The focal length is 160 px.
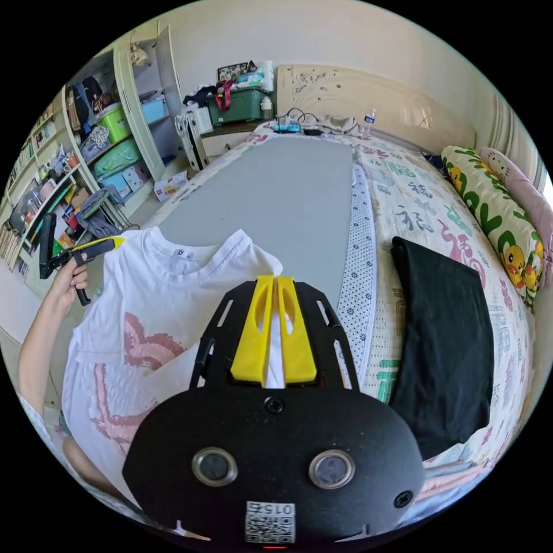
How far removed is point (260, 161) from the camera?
29.85 inches

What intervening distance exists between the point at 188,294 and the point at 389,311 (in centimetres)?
48.3

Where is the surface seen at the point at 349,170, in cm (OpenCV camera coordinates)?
(37.0, -56.8, 67.7)

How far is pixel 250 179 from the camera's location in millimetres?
635

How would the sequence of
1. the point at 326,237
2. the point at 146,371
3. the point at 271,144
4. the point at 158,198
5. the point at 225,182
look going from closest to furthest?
the point at 146,371, the point at 326,237, the point at 225,182, the point at 271,144, the point at 158,198

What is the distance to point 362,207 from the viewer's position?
0.51 metres

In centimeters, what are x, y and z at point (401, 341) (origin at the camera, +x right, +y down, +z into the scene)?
(28.2, 13.7, 29.1)

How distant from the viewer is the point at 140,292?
0.37 m

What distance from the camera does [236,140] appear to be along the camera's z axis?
143.8 cm

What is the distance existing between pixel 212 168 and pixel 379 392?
123.8 cm

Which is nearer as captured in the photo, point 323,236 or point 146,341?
point 146,341

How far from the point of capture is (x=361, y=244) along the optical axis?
42.1 cm

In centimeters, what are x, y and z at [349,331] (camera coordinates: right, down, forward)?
(14.8, 10.4, 30.9)

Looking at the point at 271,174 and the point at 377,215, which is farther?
the point at 271,174

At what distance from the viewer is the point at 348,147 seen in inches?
36.97

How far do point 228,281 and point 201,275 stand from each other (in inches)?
2.96

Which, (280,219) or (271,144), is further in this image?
(271,144)

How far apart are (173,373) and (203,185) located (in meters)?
0.78

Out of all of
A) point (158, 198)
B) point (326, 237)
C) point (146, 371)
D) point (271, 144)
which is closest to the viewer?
point (146, 371)

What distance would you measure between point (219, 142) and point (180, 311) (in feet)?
7.13

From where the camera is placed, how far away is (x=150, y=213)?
6.135 feet

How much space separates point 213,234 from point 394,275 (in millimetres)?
534

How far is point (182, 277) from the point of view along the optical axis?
38.0 centimetres
